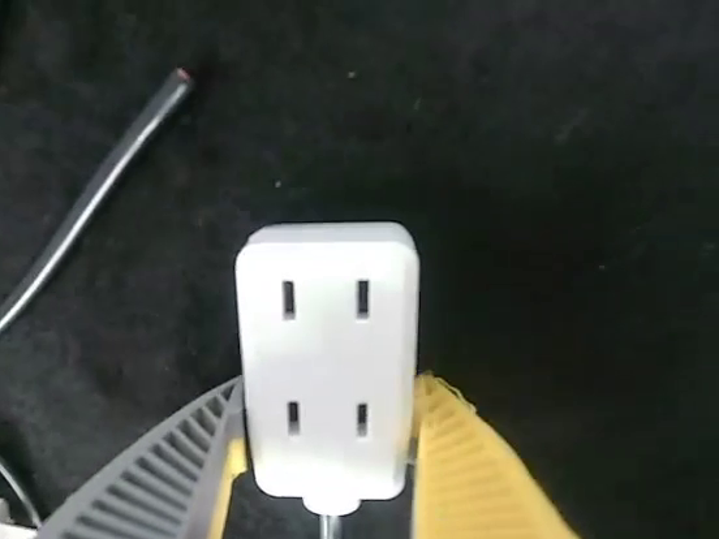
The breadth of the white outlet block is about 31 mm.
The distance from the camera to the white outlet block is 104 mm.
